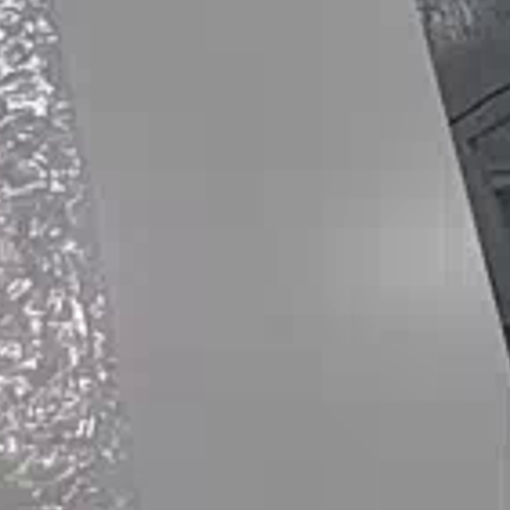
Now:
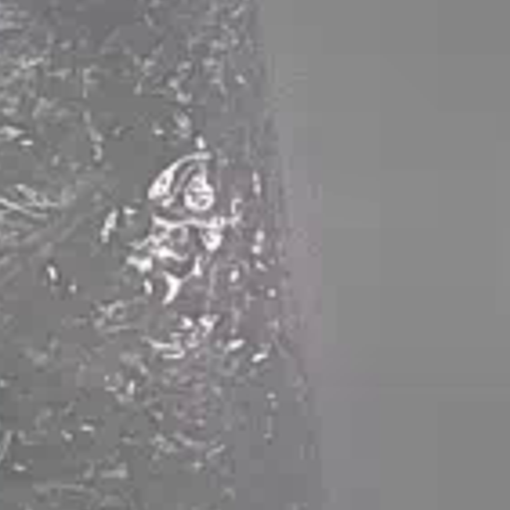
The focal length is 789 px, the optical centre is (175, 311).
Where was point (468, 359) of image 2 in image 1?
[208, 374]
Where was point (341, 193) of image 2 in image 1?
[128, 259]
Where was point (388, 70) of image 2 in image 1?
[164, 174]
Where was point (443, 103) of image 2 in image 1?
[199, 199]
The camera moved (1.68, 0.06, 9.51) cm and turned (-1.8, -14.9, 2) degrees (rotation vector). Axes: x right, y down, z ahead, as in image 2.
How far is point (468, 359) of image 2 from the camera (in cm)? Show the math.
Same point in image 1: (208, 374)
Lens distortion: small
With the camera's turn undone = (208, 374) rotated by (1.8, 14.9, -2) degrees = (422, 346)
Disparity in x = 422 - 468 = -46 px
Pixels from centre = 422 - 175 = 247 px
Depth = (focal length × move right - pixels from centre × move ahead) / disparity = (789 × 1.68 - 247 × 9.51) / (-46) = (1325.52 - 2348.97) / (-46) = -1023.45 / (-46) = 22.2 cm
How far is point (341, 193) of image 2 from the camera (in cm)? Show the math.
Same point in image 1: (128, 259)
Lens distortion: small
With the camera's turn undone = (128, 259) rotated by (1.8, 14.9, -2) degrees = (333, 231)
Disparity in y = 231 - 193 = 38 px
Pixels from centre = 231 - 311 = -80 px
Depth = (focal length × move down - pixels from centre × move ahead) / disparity = (789 × 0.06 - (-80) × 9.51) / 38 = (47.34 - (-760.8)) / 38 = 808.14 / 38 = 21.3 cm
